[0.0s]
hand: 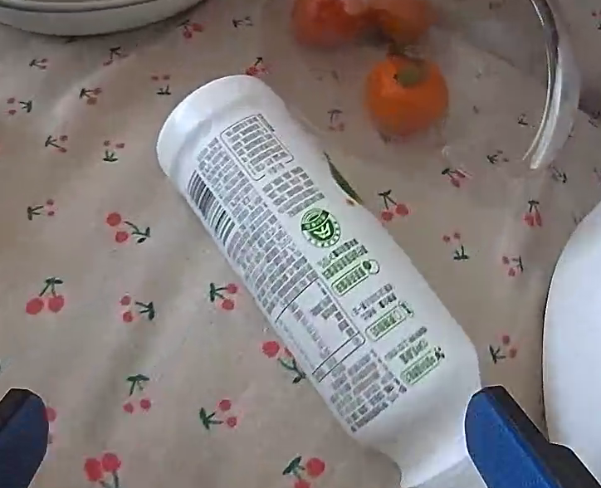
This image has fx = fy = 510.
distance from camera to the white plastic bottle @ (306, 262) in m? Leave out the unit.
0.140
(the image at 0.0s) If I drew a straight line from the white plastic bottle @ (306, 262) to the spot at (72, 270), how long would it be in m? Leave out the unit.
0.085
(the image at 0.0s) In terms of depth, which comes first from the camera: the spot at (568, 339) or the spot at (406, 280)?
spot at (406, 280)
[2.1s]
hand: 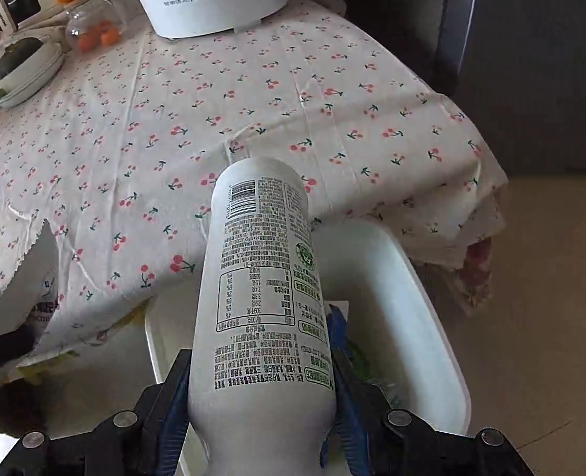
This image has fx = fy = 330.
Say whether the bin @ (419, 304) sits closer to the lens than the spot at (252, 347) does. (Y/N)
N.
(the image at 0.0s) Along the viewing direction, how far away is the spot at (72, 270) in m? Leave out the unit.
0.165
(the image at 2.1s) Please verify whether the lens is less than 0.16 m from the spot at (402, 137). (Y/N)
N.
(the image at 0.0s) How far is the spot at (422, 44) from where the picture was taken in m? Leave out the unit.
0.206
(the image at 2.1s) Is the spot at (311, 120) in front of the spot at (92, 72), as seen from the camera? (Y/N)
Y.
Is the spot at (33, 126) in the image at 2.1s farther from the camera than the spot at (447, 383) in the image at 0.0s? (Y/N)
Y.
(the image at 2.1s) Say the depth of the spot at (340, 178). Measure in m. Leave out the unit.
0.235
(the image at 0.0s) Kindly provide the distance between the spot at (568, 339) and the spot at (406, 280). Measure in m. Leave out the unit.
0.082
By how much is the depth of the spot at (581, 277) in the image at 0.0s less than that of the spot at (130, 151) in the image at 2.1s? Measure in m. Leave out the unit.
0.111
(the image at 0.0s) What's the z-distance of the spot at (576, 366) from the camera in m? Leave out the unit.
0.161
